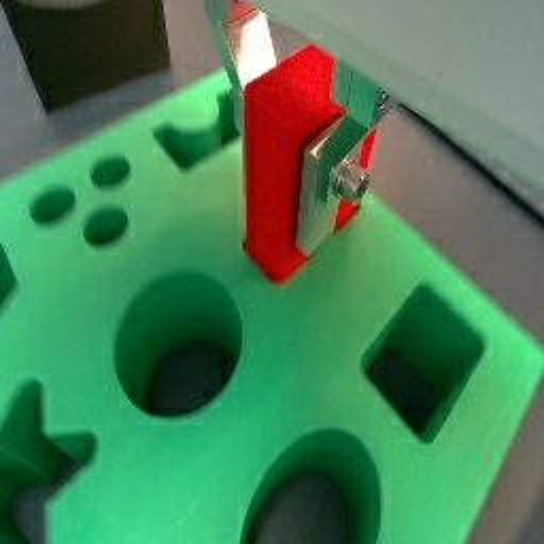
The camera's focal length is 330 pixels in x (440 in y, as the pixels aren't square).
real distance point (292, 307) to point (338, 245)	38 millimetres
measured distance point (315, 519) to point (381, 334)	71 millimetres
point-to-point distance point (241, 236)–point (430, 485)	113 millimetres
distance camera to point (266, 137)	118 millimetres
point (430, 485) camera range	119 millimetres
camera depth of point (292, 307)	151 millimetres
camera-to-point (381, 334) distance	153 millimetres
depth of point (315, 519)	152 millimetres
